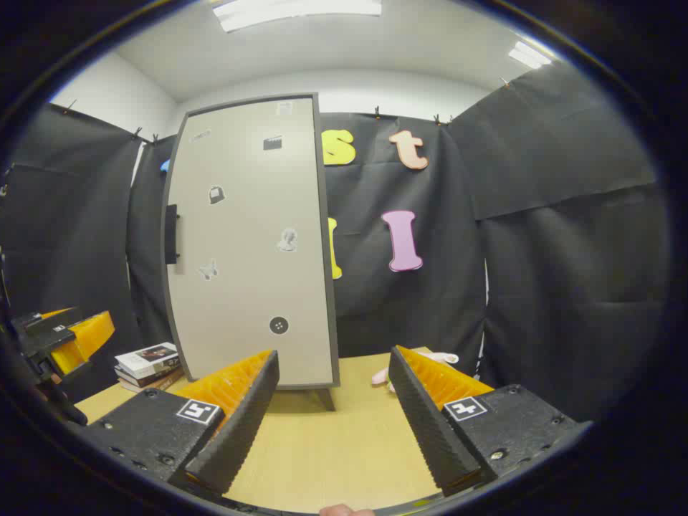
From where this photo was taken, how far away is the surface at (322, 281)?
A: 104.1cm
B: 45.8cm
C: 69.0cm

B

quick q: the surface at (341, 190) under 200cm from the cam?
A: No
B: Yes

B

what depth is the surface at (342, 415) at
A: 7.8cm
B: 26.8cm
C: 14.5cm
D: 49.7cm

D

